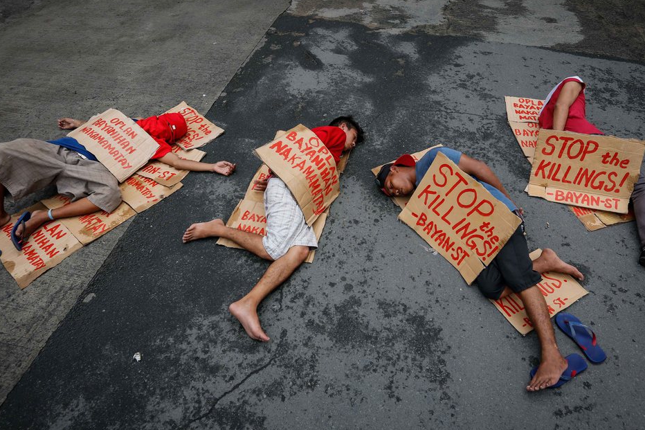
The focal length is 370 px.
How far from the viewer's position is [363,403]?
5.42 ft

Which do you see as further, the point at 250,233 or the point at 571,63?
the point at 571,63

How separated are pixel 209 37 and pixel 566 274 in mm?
4026

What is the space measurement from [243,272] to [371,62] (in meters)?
2.54

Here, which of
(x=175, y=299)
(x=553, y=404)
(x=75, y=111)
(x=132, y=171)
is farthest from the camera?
(x=75, y=111)

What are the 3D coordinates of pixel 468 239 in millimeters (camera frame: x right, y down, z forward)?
(808, 134, 2013)

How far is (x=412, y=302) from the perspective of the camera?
6.47 ft

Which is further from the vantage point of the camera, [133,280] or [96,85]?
[96,85]

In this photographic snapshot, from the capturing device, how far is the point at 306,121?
3040 millimetres

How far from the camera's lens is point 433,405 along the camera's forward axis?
1637mm

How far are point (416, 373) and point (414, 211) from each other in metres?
0.95

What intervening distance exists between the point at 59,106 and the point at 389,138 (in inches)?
114

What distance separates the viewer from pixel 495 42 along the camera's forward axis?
3.83 meters

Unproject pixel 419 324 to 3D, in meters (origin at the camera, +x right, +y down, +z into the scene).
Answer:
(0.50, 0.57, 1.89)

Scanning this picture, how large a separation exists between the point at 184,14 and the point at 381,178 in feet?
12.2

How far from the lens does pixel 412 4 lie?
4531 millimetres

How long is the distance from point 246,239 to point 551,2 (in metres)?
4.93

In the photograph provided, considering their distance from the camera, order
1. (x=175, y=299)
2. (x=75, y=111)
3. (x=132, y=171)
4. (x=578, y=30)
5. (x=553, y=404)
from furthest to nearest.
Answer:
(x=578, y=30)
(x=75, y=111)
(x=132, y=171)
(x=175, y=299)
(x=553, y=404)

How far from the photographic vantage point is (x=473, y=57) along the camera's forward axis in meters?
3.64

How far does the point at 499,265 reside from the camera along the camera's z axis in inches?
74.4

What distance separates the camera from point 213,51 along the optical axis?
387cm

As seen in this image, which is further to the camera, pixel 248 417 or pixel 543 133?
pixel 543 133

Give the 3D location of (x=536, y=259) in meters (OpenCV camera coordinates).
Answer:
(1.20, 0.25, 2.05)
